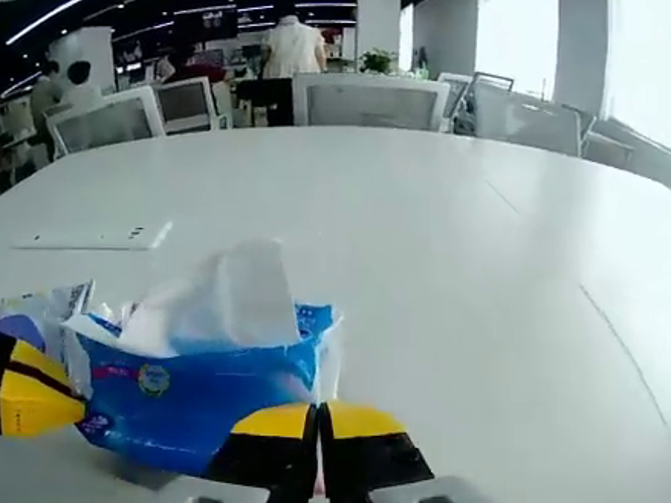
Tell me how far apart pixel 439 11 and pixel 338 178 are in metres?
5.278

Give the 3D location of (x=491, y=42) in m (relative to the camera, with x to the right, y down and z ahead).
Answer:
(1.915, -2.499, 2.968)

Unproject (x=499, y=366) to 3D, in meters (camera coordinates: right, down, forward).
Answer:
(0.120, 0.081, 0.204)

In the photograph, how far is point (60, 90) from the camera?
6.414 feet

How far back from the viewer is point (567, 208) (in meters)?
0.466

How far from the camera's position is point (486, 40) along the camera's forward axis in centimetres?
305.4

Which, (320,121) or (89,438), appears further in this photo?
(320,121)

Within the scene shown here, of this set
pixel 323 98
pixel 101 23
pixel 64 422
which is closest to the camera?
pixel 64 422

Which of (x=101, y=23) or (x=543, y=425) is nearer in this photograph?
(x=543, y=425)

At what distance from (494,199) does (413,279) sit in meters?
0.270

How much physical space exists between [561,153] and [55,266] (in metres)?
1.431

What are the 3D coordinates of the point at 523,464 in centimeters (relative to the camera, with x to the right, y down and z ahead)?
(11.5, 12.4, 13.9)

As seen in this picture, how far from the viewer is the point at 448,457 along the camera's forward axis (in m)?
0.149

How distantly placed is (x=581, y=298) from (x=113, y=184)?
744 mm

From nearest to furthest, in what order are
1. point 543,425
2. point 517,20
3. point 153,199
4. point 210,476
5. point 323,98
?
point 210,476, point 543,425, point 153,199, point 323,98, point 517,20

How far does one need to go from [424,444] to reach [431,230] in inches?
10.04

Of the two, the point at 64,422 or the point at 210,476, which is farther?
the point at 64,422

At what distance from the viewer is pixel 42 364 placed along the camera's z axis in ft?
0.351

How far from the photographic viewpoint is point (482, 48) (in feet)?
10.421

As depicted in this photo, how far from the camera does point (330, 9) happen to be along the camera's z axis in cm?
459.9

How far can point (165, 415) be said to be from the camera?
0.115 metres

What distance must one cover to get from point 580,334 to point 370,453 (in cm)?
25.9

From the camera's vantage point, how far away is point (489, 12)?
9.264 feet
